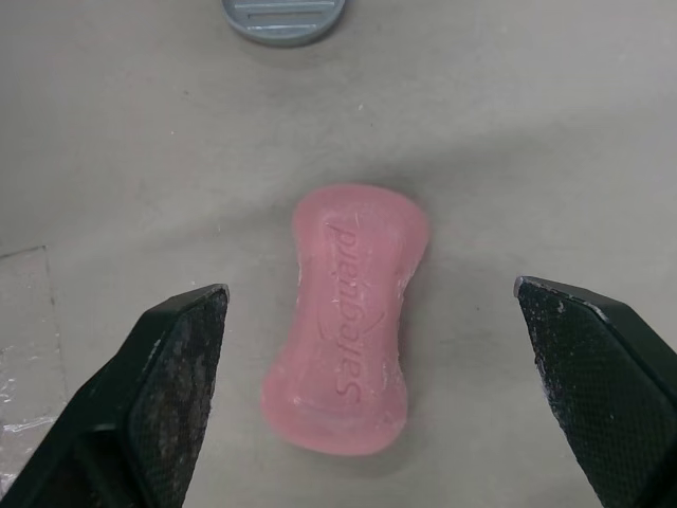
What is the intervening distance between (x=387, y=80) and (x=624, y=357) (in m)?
0.14

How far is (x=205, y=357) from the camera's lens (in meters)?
0.08

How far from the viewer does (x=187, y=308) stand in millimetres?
77

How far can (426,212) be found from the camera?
15.7 centimetres

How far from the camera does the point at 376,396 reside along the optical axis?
0.411 feet

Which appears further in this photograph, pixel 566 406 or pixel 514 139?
pixel 514 139

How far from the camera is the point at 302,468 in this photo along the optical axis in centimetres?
13.4

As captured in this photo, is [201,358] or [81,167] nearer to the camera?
[201,358]

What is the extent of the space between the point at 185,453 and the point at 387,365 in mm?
68

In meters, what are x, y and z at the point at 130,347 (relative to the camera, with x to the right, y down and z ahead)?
(-0.033, 0.015, 0.066)

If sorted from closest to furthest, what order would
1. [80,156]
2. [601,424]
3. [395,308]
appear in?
[601,424]
[395,308]
[80,156]

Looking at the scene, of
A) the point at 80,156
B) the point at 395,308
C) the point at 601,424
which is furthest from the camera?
the point at 80,156

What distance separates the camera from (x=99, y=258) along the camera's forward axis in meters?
0.16

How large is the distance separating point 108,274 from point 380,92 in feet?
0.42

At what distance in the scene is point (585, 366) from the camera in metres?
0.07

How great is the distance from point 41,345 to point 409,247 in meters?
0.14

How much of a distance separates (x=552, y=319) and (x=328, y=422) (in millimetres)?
72

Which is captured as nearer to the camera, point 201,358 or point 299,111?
point 201,358

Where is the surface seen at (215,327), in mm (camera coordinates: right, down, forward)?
(-27, 15, 89)

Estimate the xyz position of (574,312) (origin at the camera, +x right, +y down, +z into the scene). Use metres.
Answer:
(0.044, 0.011, 0.077)

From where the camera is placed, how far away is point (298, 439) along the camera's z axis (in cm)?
12.5

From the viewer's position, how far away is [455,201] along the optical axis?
16.0 centimetres

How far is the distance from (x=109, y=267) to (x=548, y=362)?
0.15m
